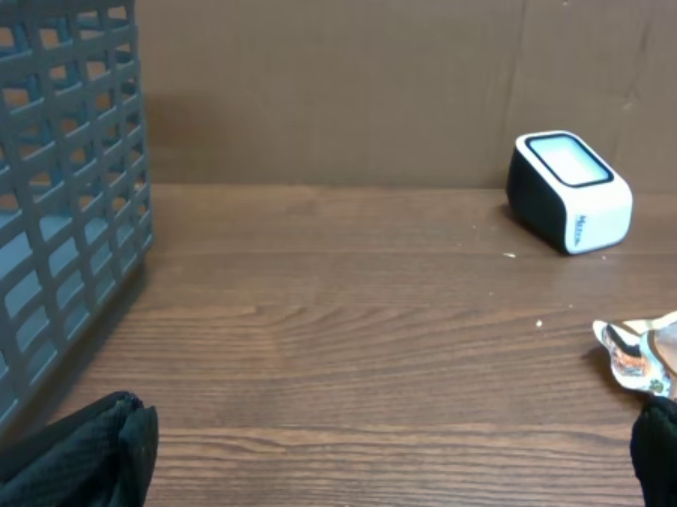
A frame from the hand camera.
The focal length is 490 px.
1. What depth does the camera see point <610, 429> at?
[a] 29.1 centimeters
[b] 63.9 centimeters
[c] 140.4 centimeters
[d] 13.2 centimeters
a
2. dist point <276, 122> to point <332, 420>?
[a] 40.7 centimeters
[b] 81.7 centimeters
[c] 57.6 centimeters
a
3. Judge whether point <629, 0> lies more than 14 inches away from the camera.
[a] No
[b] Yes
b
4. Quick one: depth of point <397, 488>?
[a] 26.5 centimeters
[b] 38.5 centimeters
a
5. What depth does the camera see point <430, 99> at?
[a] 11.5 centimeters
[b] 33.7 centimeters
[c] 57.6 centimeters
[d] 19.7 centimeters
c
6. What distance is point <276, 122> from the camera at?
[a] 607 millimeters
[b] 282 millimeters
a
